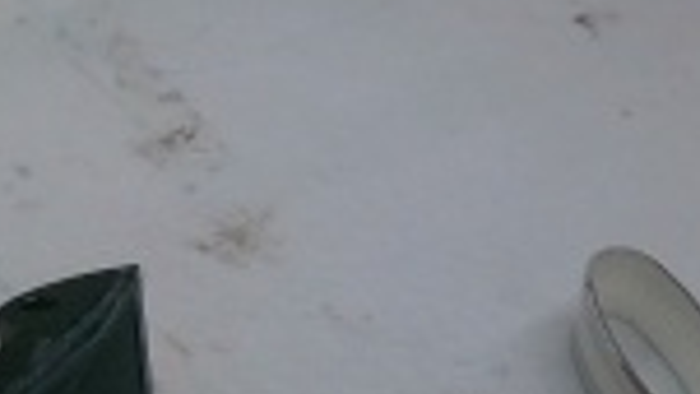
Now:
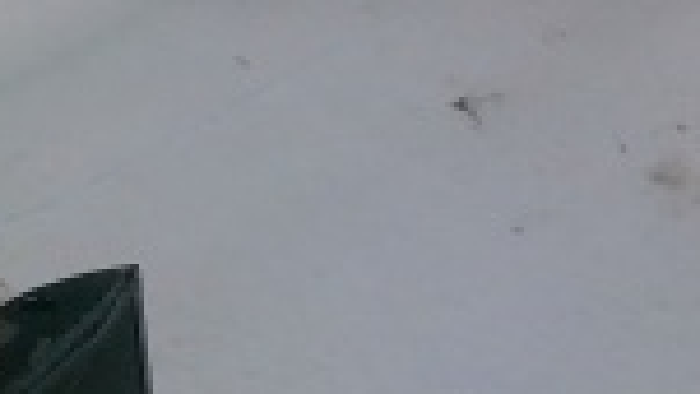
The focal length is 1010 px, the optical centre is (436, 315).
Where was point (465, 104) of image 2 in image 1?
[584, 20]
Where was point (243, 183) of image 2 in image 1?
[394, 61]
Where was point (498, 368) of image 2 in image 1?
[605, 209]
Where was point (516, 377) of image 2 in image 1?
[620, 216]
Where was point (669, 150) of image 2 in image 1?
out of view
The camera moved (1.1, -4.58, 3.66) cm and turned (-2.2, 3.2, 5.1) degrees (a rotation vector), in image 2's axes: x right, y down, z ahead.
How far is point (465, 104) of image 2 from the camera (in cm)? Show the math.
Match in image 1: (584, 20)
Lens distortion: small
Corrected for the turn = (584, 20) rotated by (2.2, -3.2, -5.1) degrees = (500, -30)
Disparity in y = -30 - 104 = -134 px
Pixels from centre = -30 - 315 = -345 px
Depth = (focal length * move down - pixels from centre * move ahead) / disparity = (1010 * (-4.58) - (-345) * 3.66) / (-134) = (-4625.8 - (-1262.7)) / (-134) = -3363.1 / (-134) = 25.1 cm
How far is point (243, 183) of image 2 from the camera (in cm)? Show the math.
Match in image 1: (394, 61)
Lens distortion: small
Corrected for the turn = (394, 61) rotated by (2.2, -3.2, -5.1) degrees = (312, 25)
Disparity in y = 25 - 183 = -158 px
Pixels from centre = 25 - 315 = -290 px
Depth = (focal length * move down - pixels from centre * move ahead) / disparity = (1010 * (-4.58) - (-290) * 3.66) / (-158) = (-4625.8 - (-1061.4)) / (-158) = -3564.4 / (-158) = 22.6 cm
